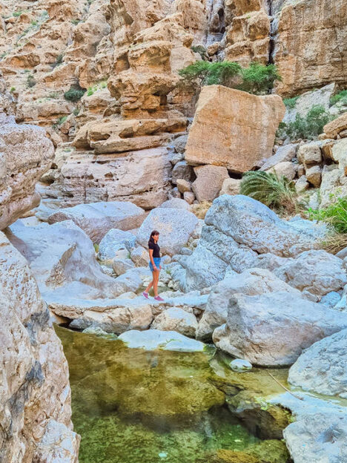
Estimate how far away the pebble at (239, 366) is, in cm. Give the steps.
Edge pixels: (229, 364), (252, 367)
Actual span ~ 23.2 cm
Span in the image = sqrt((252 - 229)**2 + (367 - 364)**2) = 23 px
Focal length ~ 400 px
Distance = focal length * actual span / span in the image = 400 * 23.2 / 23 = 403.5 cm
